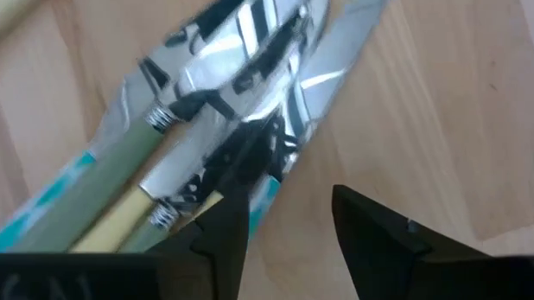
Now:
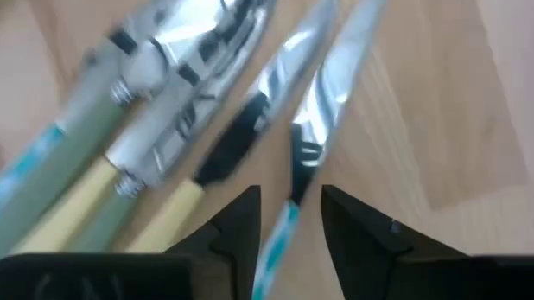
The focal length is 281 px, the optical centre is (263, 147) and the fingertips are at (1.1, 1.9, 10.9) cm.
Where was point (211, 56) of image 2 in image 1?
[244, 91]
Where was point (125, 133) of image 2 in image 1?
[159, 160]
